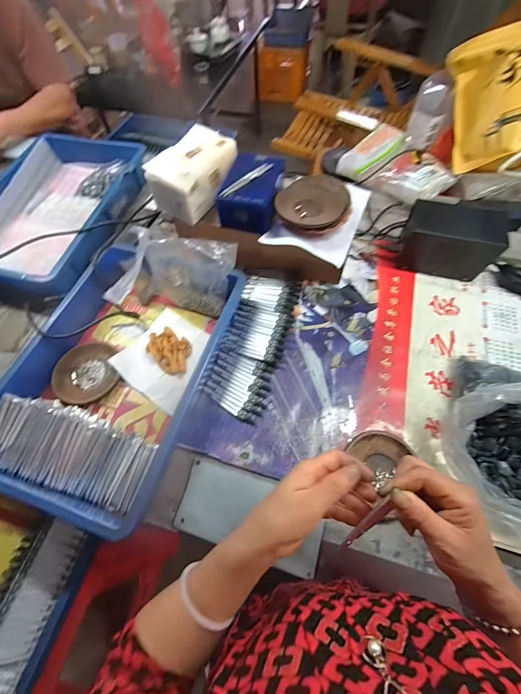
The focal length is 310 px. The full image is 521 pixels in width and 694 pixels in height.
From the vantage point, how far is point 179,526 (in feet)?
1.39

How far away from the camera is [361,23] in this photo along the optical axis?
1487 mm

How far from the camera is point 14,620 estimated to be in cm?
48.1

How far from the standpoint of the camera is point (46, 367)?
20.28 inches

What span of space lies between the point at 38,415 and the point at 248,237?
1.454 feet

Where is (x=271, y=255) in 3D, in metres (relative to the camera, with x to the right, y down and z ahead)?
(0.021, -0.178, 0.602)

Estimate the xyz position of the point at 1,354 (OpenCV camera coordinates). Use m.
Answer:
(-0.470, 0.013, 0.562)

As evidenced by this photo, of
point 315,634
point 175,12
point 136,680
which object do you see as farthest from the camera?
point 175,12

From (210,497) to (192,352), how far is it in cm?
23.8

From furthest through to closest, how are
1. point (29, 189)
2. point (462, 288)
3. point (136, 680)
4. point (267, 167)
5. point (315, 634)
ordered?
point (29, 189) → point (462, 288) → point (267, 167) → point (136, 680) → point (315, 634)

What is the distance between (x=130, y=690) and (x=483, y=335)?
672 mm

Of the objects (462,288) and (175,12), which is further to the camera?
(175,12)

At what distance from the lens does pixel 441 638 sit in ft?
0.80

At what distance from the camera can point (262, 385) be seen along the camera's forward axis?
1.725ft

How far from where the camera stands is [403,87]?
1.43 metres

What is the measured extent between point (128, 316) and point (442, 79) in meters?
0.93

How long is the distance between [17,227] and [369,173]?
32.79 inches

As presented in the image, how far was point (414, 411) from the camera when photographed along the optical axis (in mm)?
505

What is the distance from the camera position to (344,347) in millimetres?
557

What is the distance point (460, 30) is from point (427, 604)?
5.772ft

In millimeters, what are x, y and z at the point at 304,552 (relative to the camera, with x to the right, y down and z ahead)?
(59, 270, 407)

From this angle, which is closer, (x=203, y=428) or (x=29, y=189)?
(x=203, y=428)

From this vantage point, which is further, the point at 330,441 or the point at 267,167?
the point at 267,167
